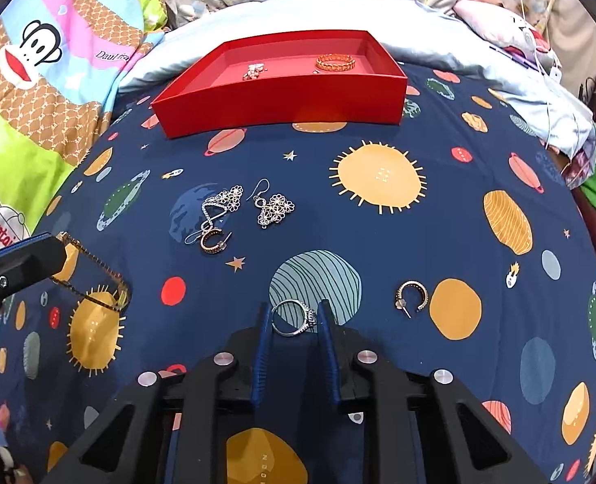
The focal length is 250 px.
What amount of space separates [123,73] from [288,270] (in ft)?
2.034

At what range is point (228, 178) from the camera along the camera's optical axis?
18.5 centimetres

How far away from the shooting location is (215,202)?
0.172 m

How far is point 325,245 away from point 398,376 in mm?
91

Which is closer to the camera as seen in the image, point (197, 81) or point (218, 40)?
point (197, 81)

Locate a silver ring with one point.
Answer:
(293, 318)

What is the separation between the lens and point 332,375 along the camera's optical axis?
0.238 ft

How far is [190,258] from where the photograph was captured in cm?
15.2

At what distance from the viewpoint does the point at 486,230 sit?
5.47 inches

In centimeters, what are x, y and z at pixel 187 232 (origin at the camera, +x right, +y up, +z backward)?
(-7.6, 0.7, -16.3)

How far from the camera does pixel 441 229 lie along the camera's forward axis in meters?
0.143

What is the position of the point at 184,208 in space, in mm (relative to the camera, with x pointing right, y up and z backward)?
(-85, 25, -175)

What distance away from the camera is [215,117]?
0.212 m

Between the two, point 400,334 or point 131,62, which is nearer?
point 400,334

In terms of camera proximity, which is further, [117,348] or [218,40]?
[218,40]

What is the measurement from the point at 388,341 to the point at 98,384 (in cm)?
18.3

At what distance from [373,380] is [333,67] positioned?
1.167 ft

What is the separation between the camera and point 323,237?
5.87 inches
